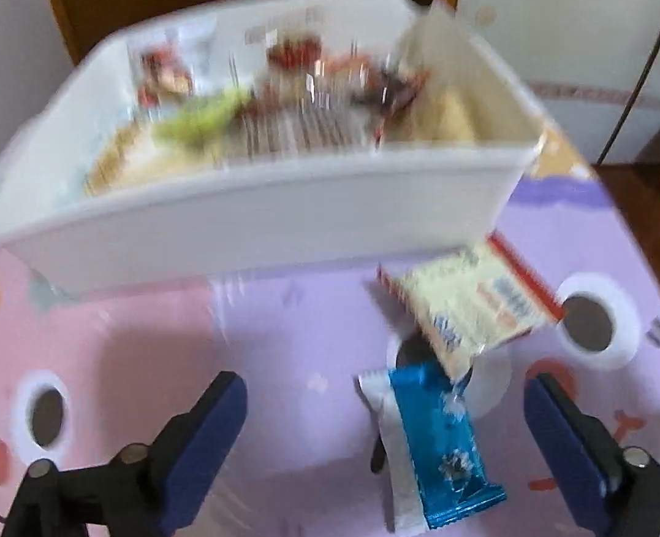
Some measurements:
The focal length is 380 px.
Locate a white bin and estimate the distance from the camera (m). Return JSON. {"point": [260, 220], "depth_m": 0.172}
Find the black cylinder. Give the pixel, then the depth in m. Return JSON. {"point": null, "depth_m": null}
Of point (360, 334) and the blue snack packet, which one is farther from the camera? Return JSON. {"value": "point (360, 334)"}
